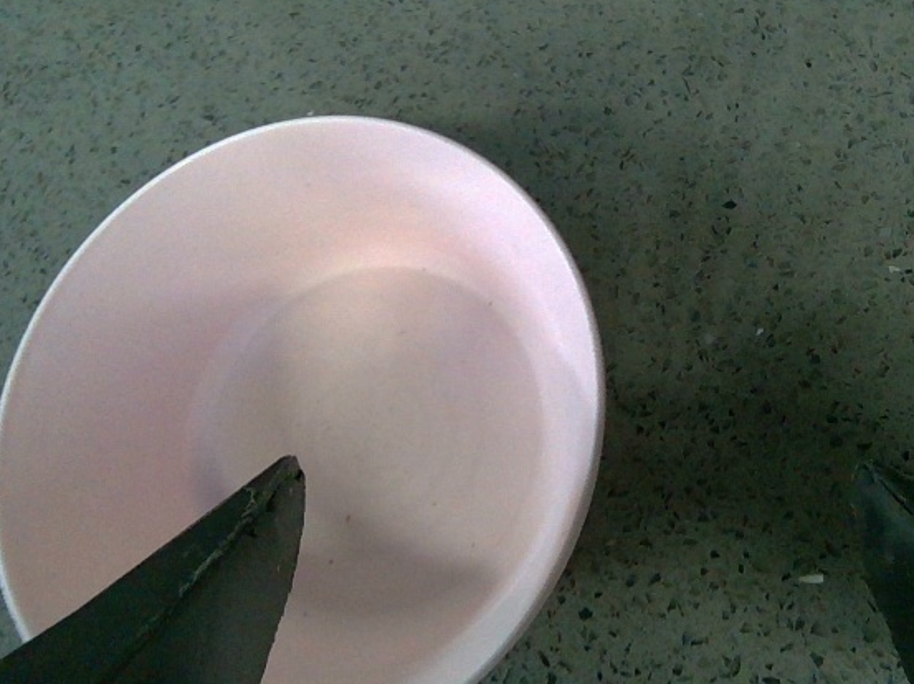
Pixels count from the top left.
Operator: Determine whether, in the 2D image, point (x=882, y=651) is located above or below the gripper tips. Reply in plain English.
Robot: Point (x=882, y=651) appears below the gripper tips in the 2D image.
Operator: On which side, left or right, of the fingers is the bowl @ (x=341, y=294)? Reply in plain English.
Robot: With respect to the fingers, the bowl is located on the left.
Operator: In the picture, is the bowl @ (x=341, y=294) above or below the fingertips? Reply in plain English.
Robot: The bowl @ (x=341, y=294) appears above the fingertips in the picture.
